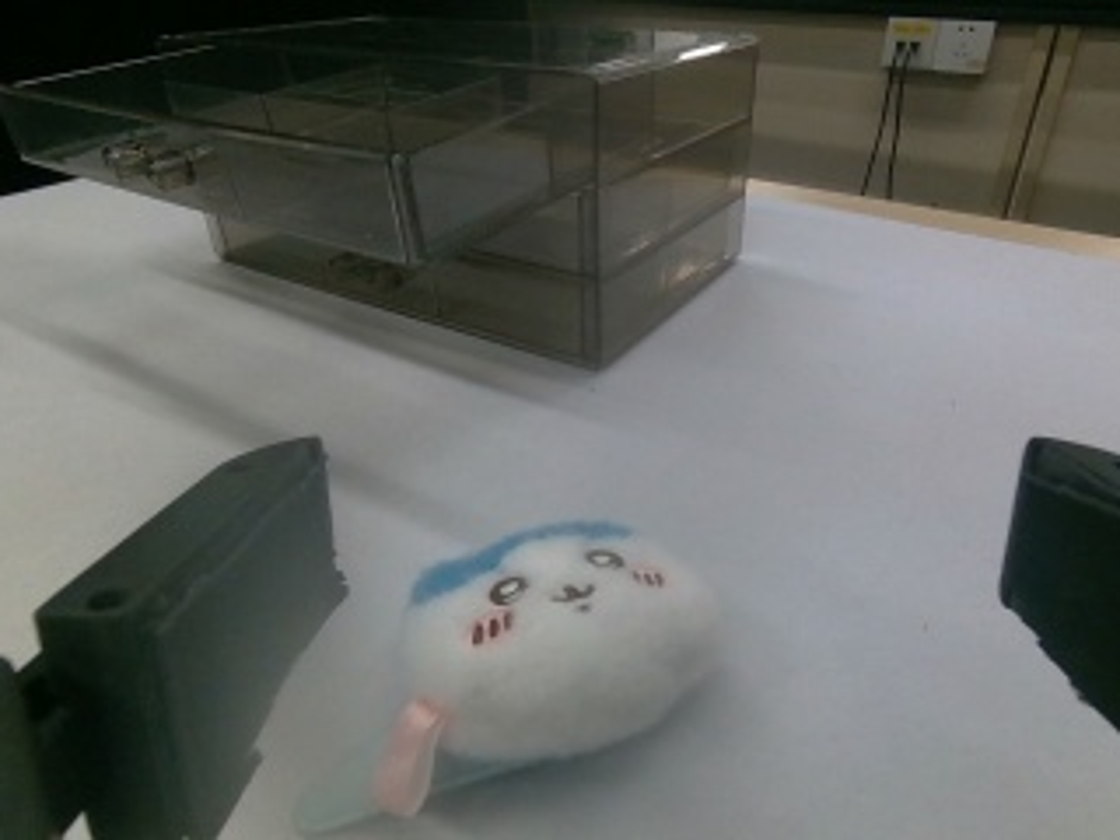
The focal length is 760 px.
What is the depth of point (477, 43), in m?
0.366
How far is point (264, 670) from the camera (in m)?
0.075
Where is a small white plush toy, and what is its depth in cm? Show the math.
Pixel: (558, 635)
Edges: (414, 691), (705, 589)
Span in pixels = √((705 - 414)² + (691 - 589)²) = 308 px
Real span ≈ 6.1 cm
Depth = focal length × real span / span in pixels = 760 × 6.1 / 308 = 15.1 cm
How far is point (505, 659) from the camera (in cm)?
13.9
